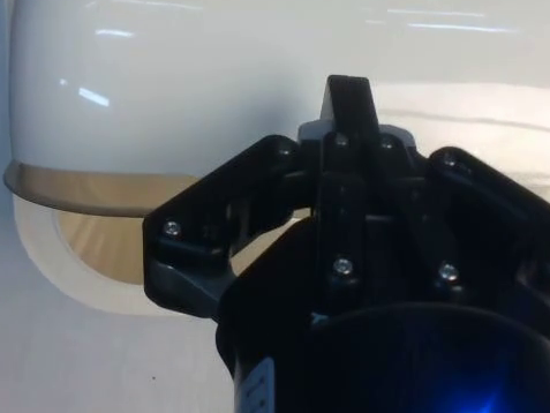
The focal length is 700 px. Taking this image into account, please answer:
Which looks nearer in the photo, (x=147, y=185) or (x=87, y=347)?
(x=147, y=185)

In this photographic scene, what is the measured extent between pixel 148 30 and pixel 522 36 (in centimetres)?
15.9

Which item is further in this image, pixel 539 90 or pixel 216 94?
pixel 539 90

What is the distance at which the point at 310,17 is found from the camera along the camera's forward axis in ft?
0.957

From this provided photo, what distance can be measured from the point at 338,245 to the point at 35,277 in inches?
19.21

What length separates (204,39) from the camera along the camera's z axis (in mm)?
284

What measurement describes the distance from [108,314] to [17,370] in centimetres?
9.4

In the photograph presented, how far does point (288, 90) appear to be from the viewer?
0.960 ft

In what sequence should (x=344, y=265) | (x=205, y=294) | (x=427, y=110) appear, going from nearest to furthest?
(x=344, y=265) → (x=205, y=294) → (x=427, y=110)

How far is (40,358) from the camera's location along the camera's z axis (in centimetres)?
59.5

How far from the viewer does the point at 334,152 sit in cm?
17.8

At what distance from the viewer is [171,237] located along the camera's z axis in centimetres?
15.5

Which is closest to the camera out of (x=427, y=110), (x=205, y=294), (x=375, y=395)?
(x=375, y=395)

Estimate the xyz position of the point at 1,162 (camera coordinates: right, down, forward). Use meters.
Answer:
(-0.215, -0.035, 0.547)

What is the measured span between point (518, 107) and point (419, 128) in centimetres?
4.5

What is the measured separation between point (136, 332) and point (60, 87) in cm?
35.2

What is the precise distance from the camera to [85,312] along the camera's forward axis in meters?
0.589

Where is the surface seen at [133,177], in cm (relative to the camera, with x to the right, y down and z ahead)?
(-5.9, -1.2, 28.9)

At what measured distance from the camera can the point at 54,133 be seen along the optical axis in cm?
28.8

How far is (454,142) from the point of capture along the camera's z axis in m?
0.312

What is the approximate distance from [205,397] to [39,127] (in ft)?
1.274

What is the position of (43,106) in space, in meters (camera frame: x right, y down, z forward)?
(-0.096, -0.041, 0.289)

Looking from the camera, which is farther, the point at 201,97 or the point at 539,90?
the point at 539,90
